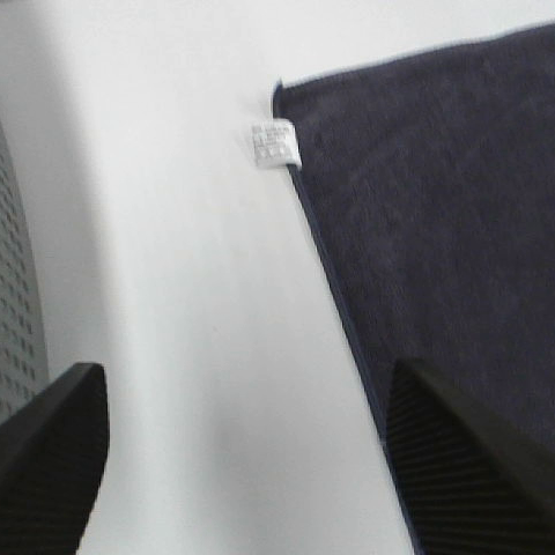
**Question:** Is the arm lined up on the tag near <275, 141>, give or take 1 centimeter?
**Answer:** No

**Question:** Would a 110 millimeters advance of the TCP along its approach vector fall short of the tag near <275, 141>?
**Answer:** Yes

